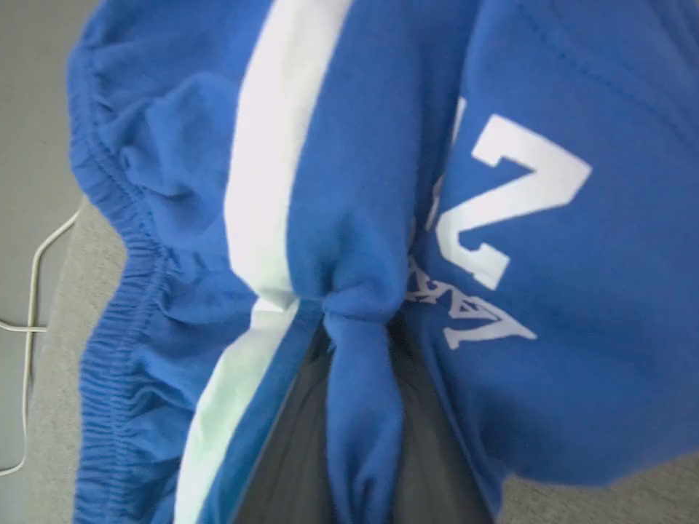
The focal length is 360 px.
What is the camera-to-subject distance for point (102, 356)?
14.3 centimetres

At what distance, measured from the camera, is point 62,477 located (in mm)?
178

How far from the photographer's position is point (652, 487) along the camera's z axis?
3.96 inches

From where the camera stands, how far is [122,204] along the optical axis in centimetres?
14.8

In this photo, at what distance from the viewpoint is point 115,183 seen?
0.483 ft

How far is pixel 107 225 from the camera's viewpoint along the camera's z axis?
6.34 inches

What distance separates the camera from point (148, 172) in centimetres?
13.8
